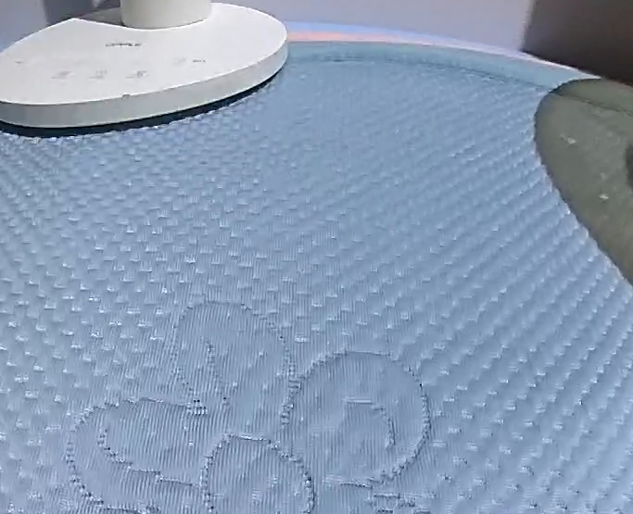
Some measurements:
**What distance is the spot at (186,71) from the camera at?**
0.233 m

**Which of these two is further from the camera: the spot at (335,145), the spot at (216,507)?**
the spot at (335,145)

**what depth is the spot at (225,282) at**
0.161 m

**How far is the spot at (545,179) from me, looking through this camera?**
0.221 m

